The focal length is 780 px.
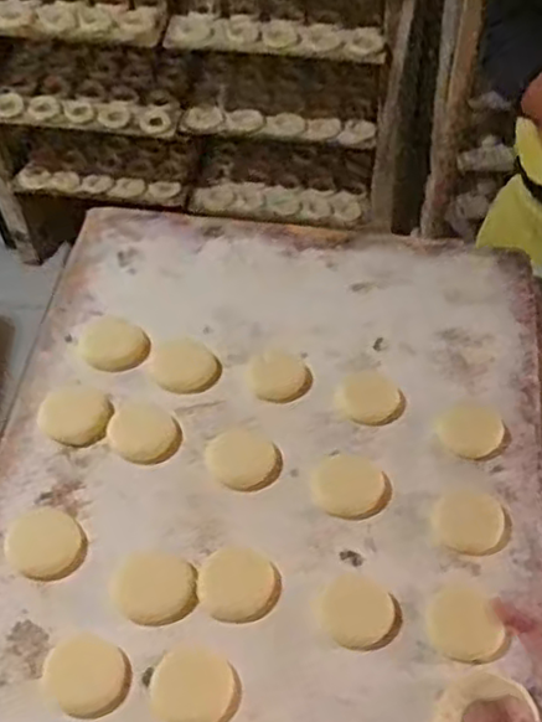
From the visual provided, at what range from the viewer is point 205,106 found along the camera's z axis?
1.89 metres

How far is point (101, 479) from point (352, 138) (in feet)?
4.59

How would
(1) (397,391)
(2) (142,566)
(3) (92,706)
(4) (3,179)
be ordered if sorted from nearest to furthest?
(3) (92,706), (2) (142,566), (1) (397,391), (4) (3,179)

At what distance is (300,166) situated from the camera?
77.64 inches

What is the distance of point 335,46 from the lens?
1639mm

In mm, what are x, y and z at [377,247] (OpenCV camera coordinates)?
(103, -103, 771)

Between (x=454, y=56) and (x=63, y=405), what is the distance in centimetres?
128.0

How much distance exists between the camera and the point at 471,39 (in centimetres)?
159.6

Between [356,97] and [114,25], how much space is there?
504mm

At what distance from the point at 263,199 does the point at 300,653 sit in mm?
1593

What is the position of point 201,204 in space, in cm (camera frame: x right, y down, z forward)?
(-15.6, -35.4, 197.9)

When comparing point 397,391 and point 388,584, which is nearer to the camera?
point 388,584

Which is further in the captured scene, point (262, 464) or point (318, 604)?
point (262, 464)

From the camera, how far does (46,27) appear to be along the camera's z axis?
1.73m

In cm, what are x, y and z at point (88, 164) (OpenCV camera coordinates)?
(-43.4, -45.8, 209.2)

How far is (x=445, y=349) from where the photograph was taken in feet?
2.26

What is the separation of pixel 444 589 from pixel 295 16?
1.45 m

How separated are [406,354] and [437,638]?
0.849 ft

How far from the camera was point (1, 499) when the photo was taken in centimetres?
60.6

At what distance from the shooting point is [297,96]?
188.3cm

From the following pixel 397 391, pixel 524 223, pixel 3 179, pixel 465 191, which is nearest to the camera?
pixel 397 391

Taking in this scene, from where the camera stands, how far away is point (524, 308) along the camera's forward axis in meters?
0.72

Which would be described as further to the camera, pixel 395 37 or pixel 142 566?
pixel 395 37
